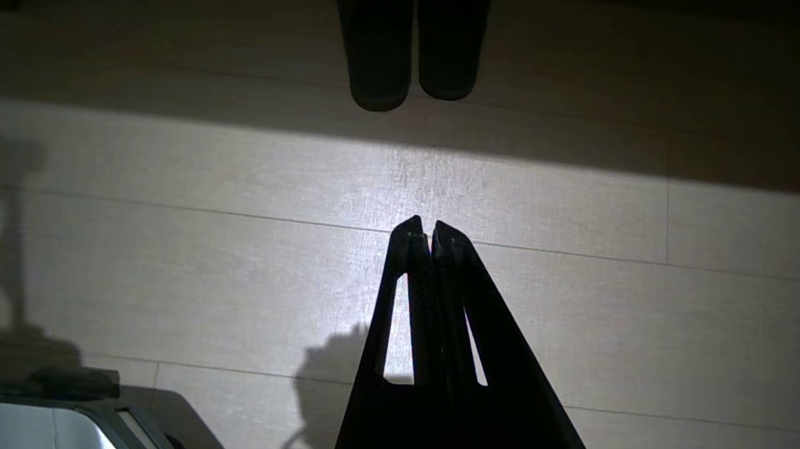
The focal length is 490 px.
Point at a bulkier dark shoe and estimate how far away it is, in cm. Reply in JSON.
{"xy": [374, 1], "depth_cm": 64.7}
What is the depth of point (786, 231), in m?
0.658
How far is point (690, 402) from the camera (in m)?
0.612
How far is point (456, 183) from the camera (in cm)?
65.1
